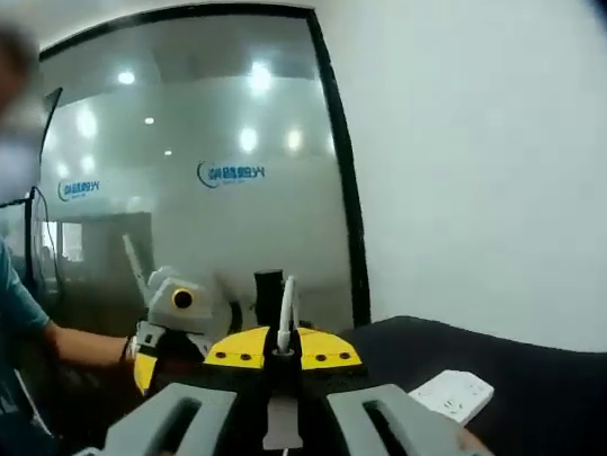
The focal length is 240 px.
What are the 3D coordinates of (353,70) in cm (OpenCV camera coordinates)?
(21.0, -62.4, 78.7)

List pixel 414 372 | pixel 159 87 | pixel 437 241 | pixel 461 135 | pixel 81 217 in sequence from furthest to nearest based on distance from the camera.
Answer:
pixel 159 87, pixel 81 217, pixel 437 241, pixel 461 135, pixel 414 372

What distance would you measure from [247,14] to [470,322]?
1626mm

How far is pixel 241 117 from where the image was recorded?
83.4cm

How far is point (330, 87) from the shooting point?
94.0 cm

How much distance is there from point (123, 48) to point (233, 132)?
2.783 ft

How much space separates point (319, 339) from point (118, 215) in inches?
35.09

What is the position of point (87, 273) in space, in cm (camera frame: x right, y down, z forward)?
(-81.3, 18.6, 61.4)

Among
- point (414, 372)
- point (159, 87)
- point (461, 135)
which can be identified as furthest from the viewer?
point (159, 87)

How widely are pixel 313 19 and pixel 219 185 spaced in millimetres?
1106

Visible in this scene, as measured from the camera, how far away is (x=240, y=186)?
0.814 meters

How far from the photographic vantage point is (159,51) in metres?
0.738

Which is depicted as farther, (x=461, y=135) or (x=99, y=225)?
(x=99, y=225)

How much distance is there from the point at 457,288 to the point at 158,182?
3.194ft

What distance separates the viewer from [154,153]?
72.7 centimetres

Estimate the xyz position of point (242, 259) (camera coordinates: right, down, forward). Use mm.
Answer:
(-209, 111, 803)

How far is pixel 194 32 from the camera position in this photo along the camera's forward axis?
79.5 cm

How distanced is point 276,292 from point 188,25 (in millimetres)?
1336

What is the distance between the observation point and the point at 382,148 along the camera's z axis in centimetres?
71.7

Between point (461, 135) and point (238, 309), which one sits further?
point (238, 309)

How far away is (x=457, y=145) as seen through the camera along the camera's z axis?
0.435 m

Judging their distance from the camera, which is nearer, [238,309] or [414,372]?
[414,372]

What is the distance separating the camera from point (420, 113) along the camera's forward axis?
52.5cm
